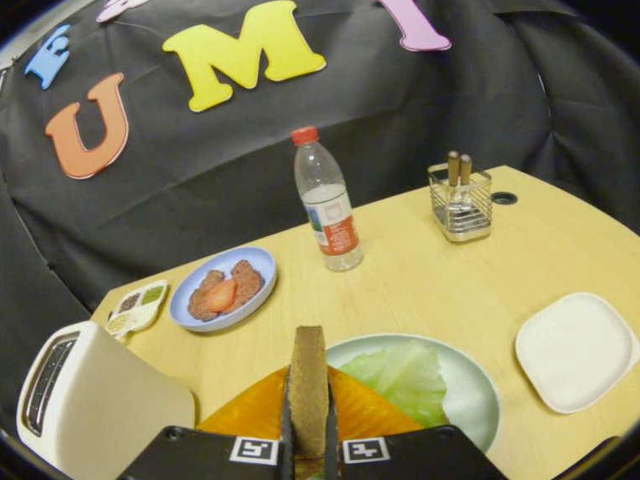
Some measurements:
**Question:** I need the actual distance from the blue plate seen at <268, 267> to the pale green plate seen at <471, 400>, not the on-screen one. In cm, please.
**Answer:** approx. 37.8 centimeters

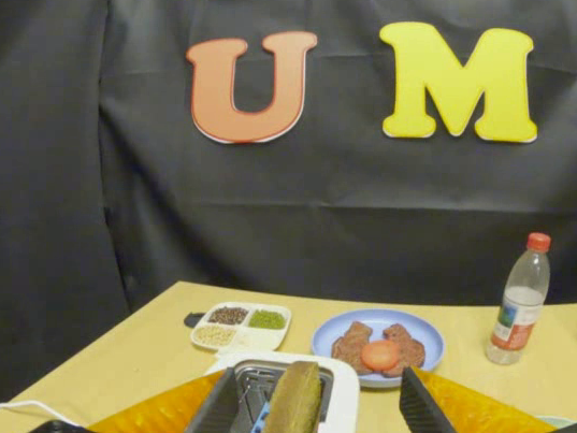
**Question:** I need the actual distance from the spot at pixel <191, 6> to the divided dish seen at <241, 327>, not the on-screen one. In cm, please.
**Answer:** approx. 89.5 centimeters

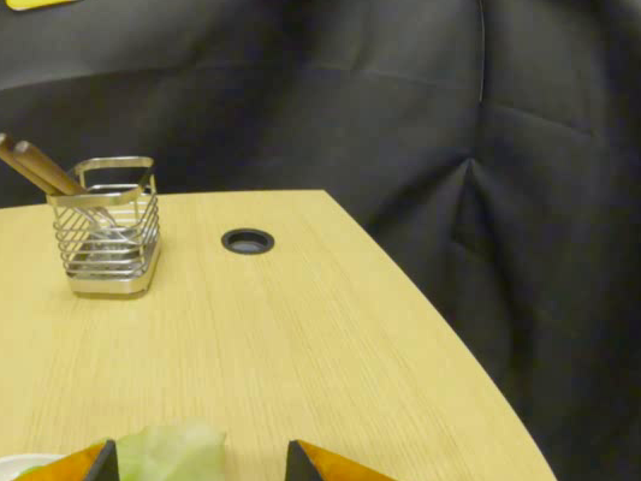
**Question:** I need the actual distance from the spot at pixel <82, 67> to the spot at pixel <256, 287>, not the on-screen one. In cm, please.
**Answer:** approx. 52.3 centimeters

